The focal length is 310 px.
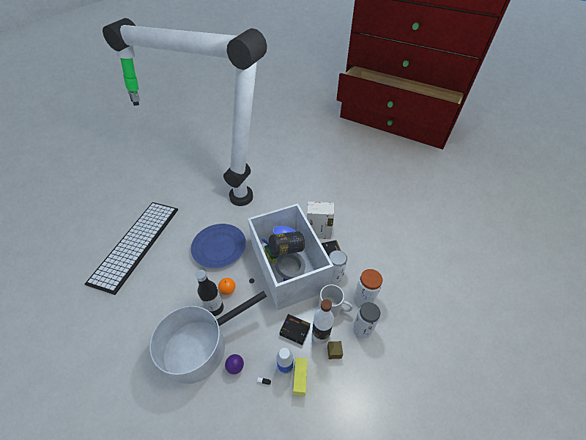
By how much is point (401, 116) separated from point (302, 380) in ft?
4.205

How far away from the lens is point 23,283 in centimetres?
116.8

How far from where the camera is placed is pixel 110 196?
1.457 m

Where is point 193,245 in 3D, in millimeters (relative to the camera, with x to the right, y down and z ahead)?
(-399, 101, 1253)

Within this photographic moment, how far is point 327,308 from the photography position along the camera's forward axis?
0.861m

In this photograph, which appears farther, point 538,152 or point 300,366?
point 538,152

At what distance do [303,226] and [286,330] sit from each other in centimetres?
37.6

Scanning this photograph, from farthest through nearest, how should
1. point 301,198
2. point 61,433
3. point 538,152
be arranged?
1. point 538,152
2. point 301,198
3. point 61,433

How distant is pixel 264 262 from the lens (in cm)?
107.6

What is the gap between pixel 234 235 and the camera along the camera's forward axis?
1300 mm

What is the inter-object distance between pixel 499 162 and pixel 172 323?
5.554 feet

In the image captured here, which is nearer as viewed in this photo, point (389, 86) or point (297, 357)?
point (297, 357)

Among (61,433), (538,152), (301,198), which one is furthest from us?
(538,152)

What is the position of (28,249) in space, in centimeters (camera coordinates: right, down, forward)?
(-106.8, 12.0, 126.6)

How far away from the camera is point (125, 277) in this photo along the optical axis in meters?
1.169

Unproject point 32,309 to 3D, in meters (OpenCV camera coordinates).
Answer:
(-0.915, 0.313, 1.103)

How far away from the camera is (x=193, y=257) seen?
3.978ft

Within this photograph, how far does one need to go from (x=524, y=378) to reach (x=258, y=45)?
1.265 m

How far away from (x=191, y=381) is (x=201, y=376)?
0.118ft

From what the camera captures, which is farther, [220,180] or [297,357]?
[220,180]

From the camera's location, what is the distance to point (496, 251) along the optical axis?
4.132ft

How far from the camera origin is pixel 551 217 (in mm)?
1377

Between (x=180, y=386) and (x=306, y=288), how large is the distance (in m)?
0.483
